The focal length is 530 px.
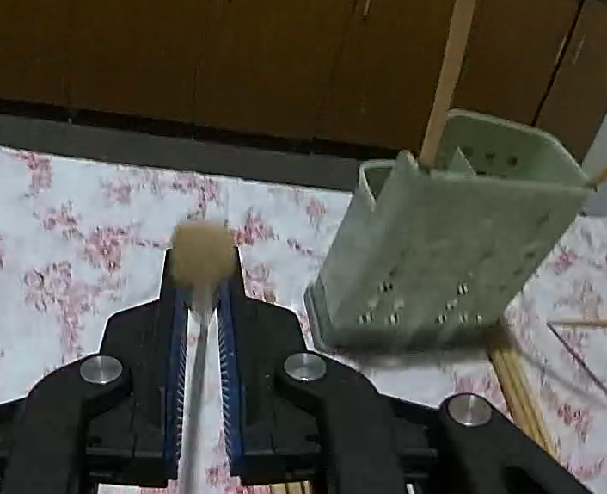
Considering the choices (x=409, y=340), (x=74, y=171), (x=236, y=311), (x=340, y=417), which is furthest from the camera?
(x=74, y=171)

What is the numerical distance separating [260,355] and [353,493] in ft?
0.113

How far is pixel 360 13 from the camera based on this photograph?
1.375 meters

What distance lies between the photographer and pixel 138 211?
368 mm

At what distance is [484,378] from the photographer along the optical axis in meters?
0.347

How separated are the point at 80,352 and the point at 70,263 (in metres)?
0.067

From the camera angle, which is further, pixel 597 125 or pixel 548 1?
pixel 597 125

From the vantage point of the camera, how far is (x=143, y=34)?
129.4 cm

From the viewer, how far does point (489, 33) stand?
4.893ft

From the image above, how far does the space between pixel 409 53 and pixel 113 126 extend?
928mm

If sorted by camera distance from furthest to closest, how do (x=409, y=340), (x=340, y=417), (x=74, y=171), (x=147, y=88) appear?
(x=147, y=88) → (x=74, y=171) → (x=409, y=340) → (x=340, y=417)

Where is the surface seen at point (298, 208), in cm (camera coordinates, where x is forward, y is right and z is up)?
(42.7, -0.4, 3.1)

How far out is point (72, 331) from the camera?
279 millimetres

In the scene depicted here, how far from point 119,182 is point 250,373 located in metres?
0.328

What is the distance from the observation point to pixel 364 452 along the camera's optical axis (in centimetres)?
7.2

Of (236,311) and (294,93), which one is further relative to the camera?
(294,93)

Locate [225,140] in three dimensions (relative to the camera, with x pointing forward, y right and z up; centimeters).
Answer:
(162.0, -24.1, 33.0)

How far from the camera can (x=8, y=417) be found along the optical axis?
7.4 centimetres

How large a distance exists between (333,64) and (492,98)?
58.7 centimetres

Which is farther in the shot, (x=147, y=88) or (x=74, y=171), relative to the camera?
(x=147, y=88)

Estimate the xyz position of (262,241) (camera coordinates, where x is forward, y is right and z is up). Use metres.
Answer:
(0.386, -0.029, 0.004)

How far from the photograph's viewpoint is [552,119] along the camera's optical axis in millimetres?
1773

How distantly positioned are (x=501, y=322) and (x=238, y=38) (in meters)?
1.195
